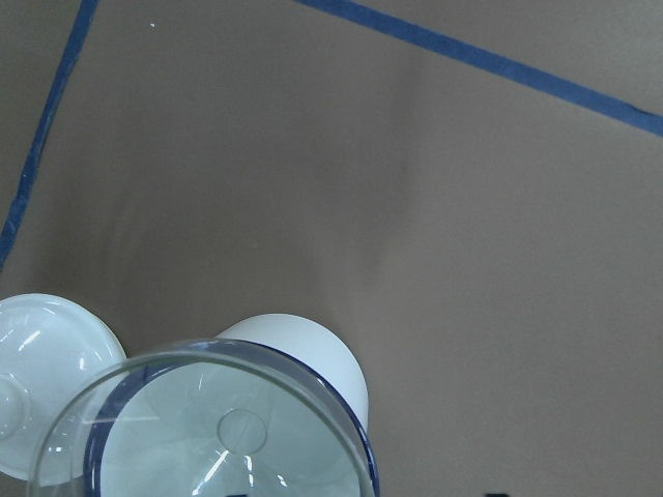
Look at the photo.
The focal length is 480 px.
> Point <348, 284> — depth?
About 26.6 cm from the camera.
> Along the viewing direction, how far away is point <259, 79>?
Point <259, 79> sits about 26.6 cm away.
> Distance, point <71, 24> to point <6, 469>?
About 25.5 cm.
